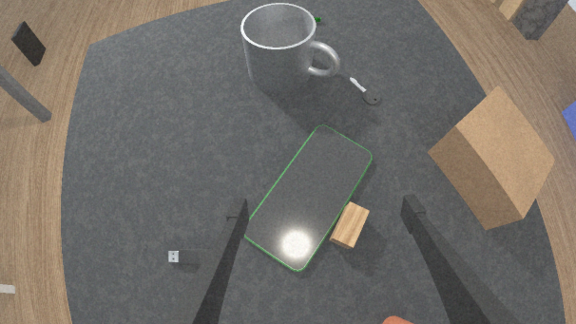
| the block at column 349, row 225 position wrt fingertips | 1 inch right, 3 inches down, 3 inches forward. |
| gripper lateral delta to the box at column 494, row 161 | 7 inches right. |
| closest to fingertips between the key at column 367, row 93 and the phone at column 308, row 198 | The phone. |
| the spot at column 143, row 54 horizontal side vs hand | Left. |
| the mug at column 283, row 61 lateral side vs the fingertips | Left. |
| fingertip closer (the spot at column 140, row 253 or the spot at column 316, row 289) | The spot at column 316, row 289. |
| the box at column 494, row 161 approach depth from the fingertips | 3 inches. |
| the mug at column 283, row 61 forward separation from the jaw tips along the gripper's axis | 6 inches. |
